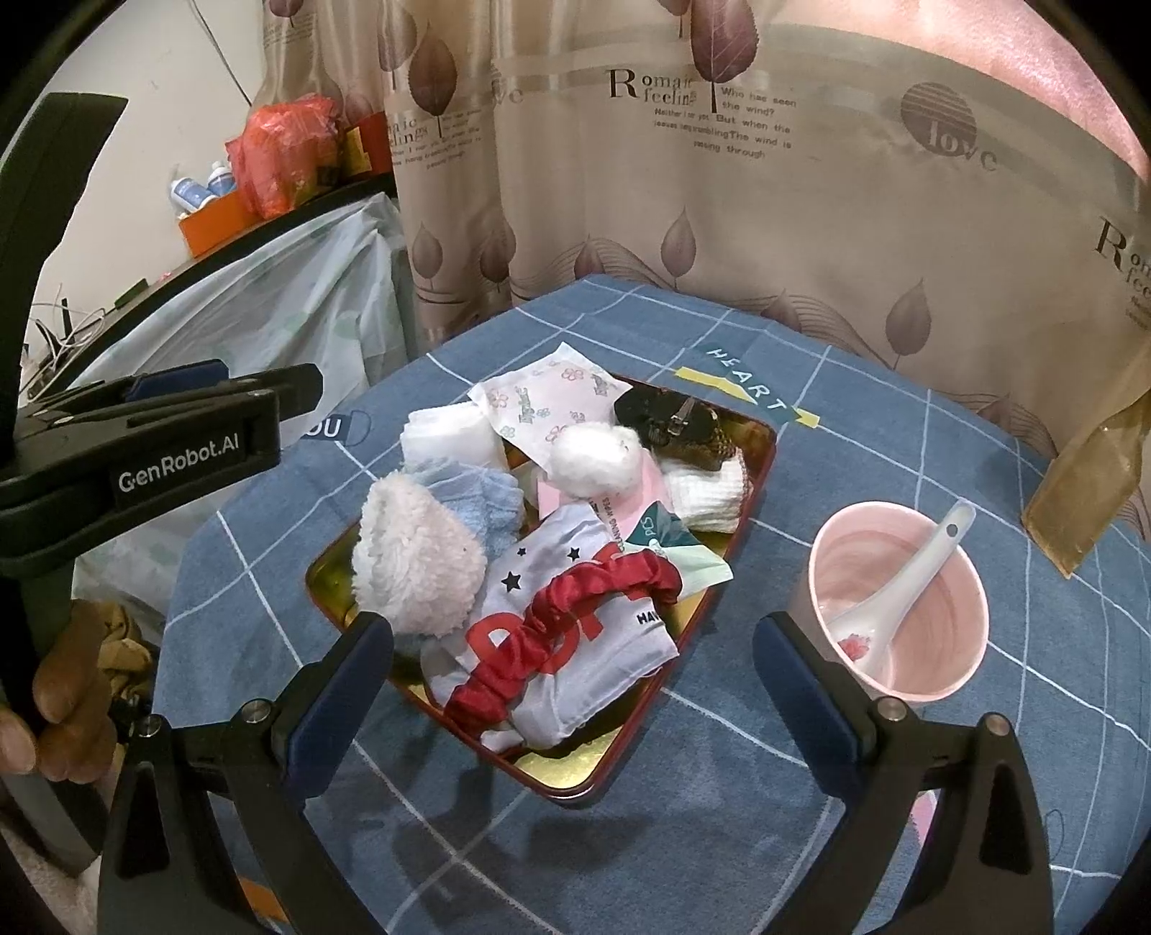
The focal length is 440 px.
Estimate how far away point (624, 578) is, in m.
0.17
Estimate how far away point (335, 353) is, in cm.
65.5
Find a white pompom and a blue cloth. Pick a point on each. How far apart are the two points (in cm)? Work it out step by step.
White pompom: at (593, 456), depth ~ 18.9 cm
Blue cloth: at (701, 836), depth ~ 14.2 cm
Difference across the image ~ 17.2 cm
Depth difference = 18.9 - 14.2 = 4.7 cm
Total distance = sqrt(difference across the image**2 + depth difference**2) = sqrt(17.2**2 + 4.7**2) = 17.8 cm
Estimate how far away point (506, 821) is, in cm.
15.4
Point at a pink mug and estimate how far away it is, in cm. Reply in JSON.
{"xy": [865, 544], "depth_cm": 17.5}
